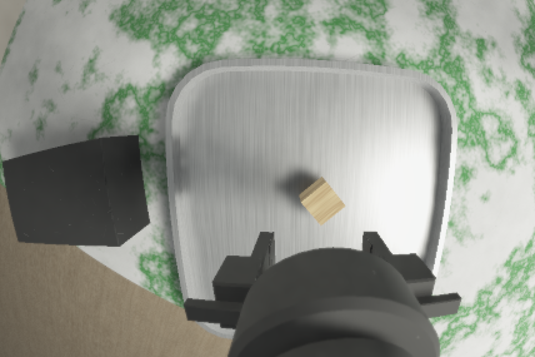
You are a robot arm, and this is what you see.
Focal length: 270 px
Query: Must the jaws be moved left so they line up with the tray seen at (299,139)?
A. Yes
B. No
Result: A
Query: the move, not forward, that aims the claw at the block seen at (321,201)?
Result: 5 mm right, 15 mm up
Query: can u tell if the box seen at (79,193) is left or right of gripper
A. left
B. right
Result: A
